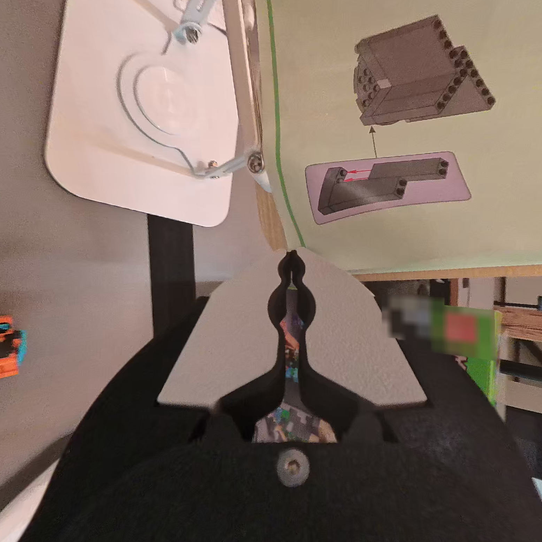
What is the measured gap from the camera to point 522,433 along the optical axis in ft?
5.748

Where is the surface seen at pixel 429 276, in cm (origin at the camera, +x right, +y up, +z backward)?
(8.6, -0.3, -14.5)

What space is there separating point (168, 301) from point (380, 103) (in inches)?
10.28

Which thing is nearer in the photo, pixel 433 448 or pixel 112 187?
pixel 433 448

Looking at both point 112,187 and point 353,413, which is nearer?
point 353,413

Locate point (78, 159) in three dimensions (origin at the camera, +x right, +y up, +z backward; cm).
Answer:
(-16.0, 9.4, -24.9)

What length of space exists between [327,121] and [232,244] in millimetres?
226

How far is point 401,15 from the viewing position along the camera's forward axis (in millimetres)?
126

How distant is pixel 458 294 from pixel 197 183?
122.8cm

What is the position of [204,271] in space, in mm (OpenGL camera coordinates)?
(-75, 0, -333)

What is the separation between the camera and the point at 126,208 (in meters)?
0.277

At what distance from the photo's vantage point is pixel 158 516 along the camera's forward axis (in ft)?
0.149

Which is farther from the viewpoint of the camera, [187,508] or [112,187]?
[112,187]

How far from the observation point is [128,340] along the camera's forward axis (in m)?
0.283

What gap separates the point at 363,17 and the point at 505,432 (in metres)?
0.175

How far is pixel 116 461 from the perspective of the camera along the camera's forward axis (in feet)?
0.185

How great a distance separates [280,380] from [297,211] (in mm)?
110

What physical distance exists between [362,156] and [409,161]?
24 mm

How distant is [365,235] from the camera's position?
151mm

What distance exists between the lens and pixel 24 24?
227mm

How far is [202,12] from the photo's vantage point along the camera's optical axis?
266 millimetres
